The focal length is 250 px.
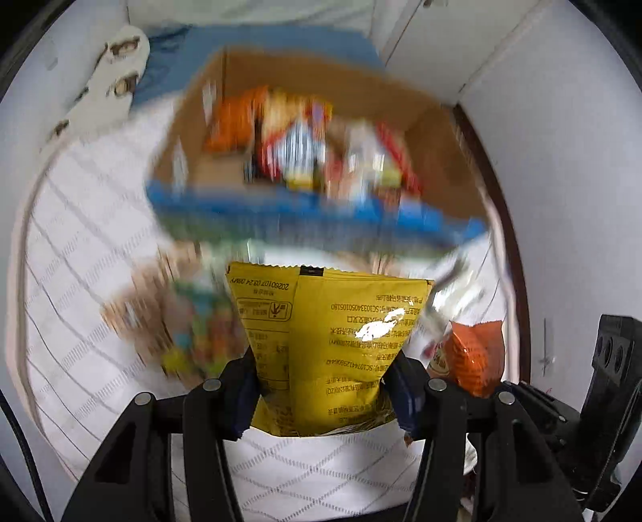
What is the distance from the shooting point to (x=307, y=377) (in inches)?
3.27

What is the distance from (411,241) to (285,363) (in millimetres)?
200

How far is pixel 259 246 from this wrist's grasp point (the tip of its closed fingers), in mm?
148

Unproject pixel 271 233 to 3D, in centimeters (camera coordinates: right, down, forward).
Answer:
(-4.7, -3.5, 21.7)

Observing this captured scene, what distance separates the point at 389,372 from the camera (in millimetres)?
90

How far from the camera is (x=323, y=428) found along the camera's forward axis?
87mm

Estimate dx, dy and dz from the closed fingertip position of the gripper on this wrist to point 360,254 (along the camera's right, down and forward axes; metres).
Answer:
(0.042, -0.055, 0.147)

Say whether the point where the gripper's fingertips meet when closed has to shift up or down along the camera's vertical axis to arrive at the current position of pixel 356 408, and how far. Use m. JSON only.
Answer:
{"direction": "down", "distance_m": 0.019}

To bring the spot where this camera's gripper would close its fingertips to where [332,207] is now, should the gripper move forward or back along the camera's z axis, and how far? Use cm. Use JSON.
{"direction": "forward", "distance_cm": 4.7}

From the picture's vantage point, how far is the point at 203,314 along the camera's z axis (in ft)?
0.746

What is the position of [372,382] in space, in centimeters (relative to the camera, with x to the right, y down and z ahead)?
(1.9, 4.2, 8.7)

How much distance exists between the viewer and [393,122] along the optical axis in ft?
1.163

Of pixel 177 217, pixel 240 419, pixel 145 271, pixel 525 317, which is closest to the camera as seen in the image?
pixel 240 419

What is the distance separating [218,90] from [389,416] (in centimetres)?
40.0

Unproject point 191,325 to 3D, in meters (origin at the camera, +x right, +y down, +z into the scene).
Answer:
(-0.135, 0.054, 0.222)

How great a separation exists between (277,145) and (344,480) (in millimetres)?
436

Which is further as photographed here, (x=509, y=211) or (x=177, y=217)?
(x=509, y=211)

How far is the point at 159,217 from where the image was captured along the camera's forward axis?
169mm

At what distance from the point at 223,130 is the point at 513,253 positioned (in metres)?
1.986

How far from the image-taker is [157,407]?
6.1 centimetres

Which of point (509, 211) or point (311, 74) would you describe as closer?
point (311, 74)

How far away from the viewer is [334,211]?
0.180 meters

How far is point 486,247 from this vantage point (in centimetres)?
36.2

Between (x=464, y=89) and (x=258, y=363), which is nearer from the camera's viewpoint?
(x=258, y=363)

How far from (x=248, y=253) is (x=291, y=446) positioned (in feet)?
0.753

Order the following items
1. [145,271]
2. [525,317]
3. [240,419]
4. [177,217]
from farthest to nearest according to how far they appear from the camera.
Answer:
[525,317]
[145,271]
[177,217]
[240,419]

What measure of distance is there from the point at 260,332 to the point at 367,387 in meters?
0.045
